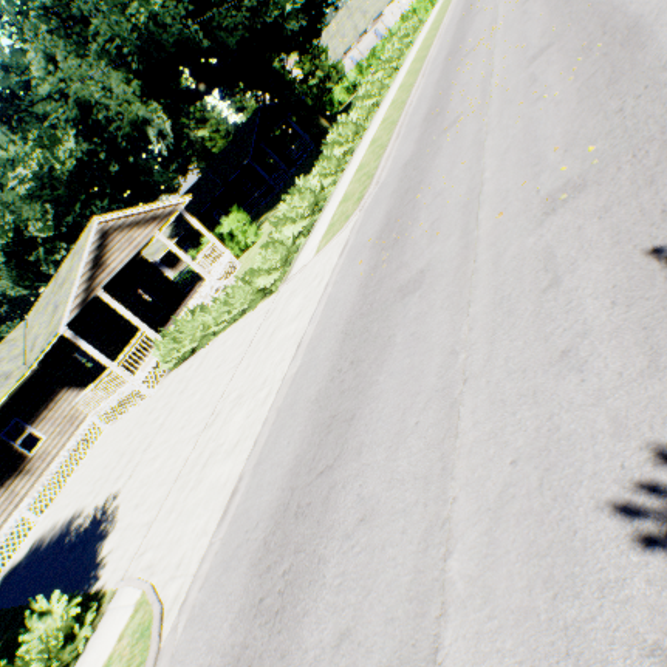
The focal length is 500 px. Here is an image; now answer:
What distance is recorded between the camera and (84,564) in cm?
1229

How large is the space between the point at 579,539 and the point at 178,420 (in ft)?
42.8

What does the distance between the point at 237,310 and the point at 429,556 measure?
46.3 ft

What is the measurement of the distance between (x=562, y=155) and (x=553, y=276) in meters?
3.14

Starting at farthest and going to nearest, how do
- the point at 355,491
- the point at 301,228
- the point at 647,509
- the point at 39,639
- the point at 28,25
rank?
the point at 28,25 > the point at 301,228 > the point at 39,639 > the point at 355,491 > the point at 647,509

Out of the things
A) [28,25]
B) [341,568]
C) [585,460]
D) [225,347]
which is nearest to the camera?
[585,460]

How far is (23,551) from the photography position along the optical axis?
18.9 metres

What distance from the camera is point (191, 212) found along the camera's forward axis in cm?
4164

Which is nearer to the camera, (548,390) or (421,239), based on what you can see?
(548,390)

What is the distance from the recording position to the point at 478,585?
4.16 metres

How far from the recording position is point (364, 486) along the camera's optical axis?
614cm

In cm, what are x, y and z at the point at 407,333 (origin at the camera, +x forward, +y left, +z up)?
(802, -118, 0)

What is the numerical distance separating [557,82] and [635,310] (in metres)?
7.84

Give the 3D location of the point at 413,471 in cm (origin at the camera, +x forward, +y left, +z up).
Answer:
(568, -90, -157)

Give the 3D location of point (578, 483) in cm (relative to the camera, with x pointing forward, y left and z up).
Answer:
(415, -199, -123)

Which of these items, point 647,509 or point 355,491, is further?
point 355,491

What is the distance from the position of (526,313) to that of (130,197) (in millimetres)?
56322

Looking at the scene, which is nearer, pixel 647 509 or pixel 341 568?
pixel 647 509

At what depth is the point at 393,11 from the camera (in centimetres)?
7335

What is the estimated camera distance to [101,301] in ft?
86.7

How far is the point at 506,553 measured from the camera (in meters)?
4.18

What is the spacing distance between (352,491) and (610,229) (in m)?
4.46

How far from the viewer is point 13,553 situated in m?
19.3
